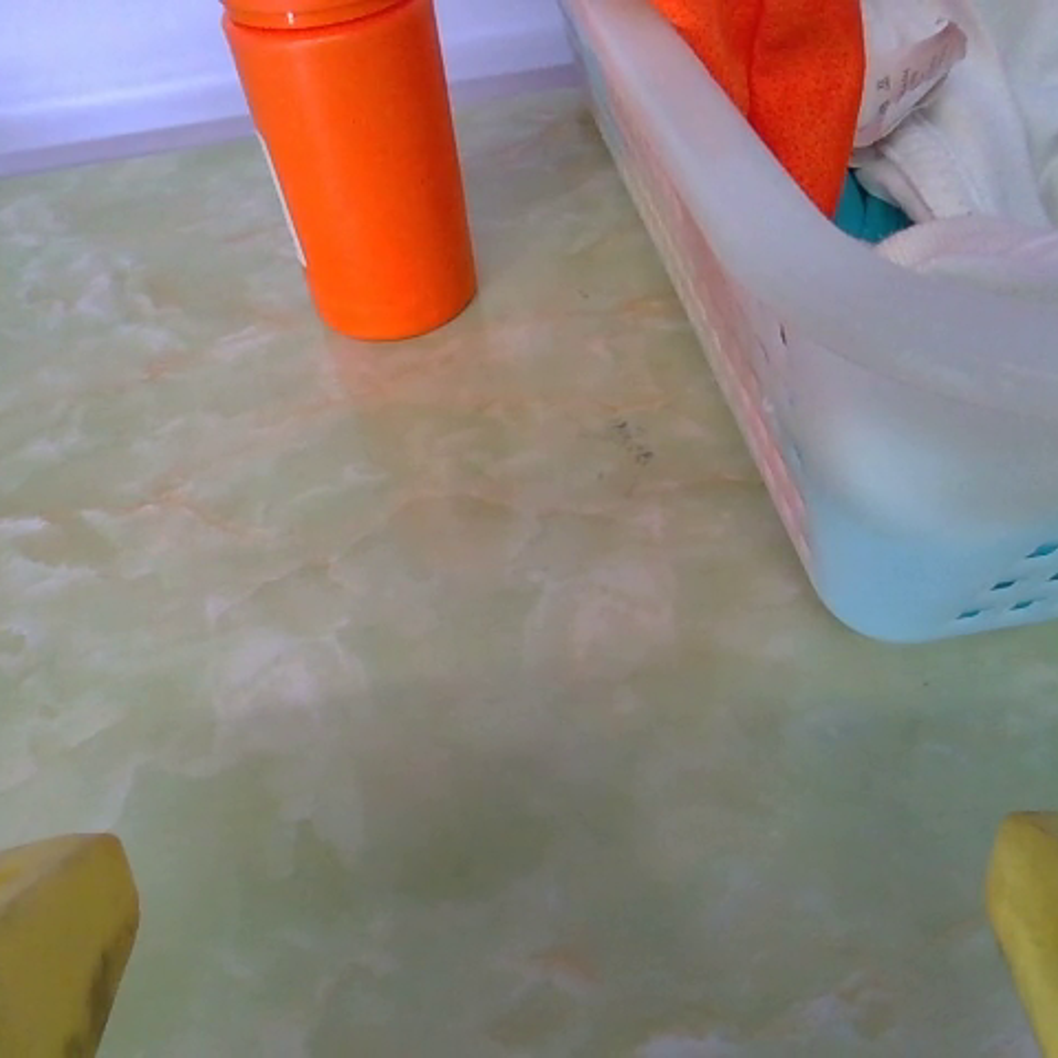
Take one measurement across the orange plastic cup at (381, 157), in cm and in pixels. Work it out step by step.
Physical size ≈ 4.9 cm
Endpoints: (275, 175), (456, 146)
Size in pixels = √((456 - 275)² + (175 - 146)²) = 183 px
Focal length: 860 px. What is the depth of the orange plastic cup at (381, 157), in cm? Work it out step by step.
Depth = focal length · physical size / size in pixels = 860 · 4.9 / 183 = 23.0 cm
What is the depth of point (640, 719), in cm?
17.5
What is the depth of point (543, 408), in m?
0.239
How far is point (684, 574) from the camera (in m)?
0.197
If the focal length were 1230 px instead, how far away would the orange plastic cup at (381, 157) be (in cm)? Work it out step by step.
Depth = focal length · physical size / size in pixels = 1230 · 4.9 / 183 = 32.9 cm
